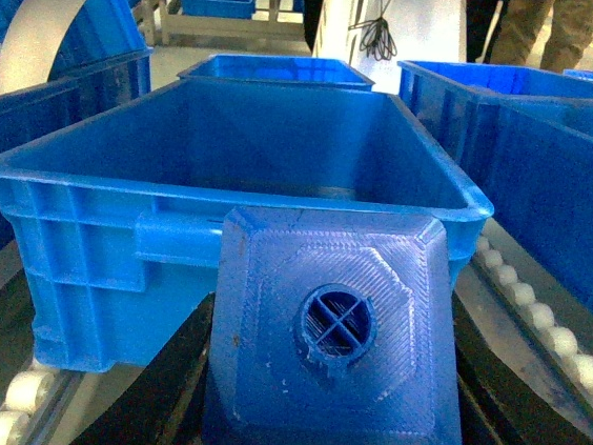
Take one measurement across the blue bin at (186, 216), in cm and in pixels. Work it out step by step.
Physical span ≈ 33.2 cm
Opposite edges: (23, 261), (439, 147)
Span in the image = √((439 - 23)² + (261 - 147)²) = 431 px
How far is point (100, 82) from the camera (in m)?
0.714
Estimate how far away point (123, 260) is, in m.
0.271
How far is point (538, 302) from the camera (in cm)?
45.7
